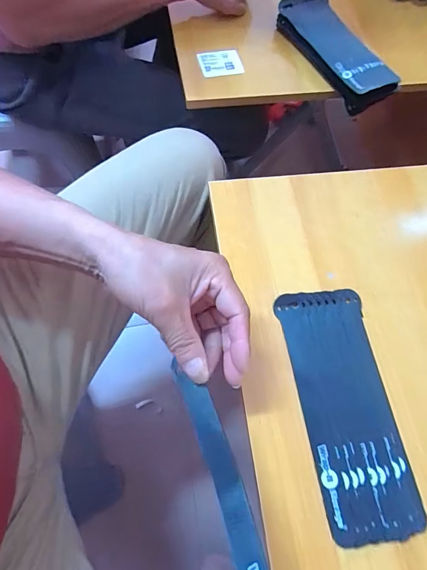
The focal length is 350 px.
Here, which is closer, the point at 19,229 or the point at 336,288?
the point at 19,229

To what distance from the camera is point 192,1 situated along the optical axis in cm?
49.1

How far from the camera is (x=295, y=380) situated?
0.328 metres

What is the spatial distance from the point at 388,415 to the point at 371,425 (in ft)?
0.068

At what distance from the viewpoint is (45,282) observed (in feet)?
1.292

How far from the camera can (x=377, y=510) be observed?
0.948 feet

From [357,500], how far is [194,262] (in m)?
0.230

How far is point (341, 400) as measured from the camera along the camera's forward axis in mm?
319

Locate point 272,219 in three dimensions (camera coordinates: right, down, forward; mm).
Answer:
(67, -74, 380)

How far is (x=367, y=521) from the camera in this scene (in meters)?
0.286

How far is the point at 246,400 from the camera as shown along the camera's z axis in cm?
32.0

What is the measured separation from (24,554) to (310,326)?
0.328m

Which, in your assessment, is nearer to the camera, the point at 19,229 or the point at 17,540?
the point at 19,229

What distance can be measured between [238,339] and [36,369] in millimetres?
257

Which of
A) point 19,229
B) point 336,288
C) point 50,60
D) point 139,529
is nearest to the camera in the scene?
point 19,229

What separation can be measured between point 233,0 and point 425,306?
51.6 centimetres

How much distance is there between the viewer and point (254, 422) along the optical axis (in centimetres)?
31.4

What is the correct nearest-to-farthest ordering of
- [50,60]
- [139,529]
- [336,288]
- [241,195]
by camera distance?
1. [336,288]
2. [241,195]
3. [50,60]
4. [139,529]

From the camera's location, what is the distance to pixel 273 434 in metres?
0.309

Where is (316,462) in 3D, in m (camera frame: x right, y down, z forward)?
(0.087, 0.146, 0.303)

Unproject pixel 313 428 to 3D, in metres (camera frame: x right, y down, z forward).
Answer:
(0.088, 0.123, 0.312)

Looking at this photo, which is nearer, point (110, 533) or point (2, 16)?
point (2, 16)

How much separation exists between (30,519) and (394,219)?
476mm
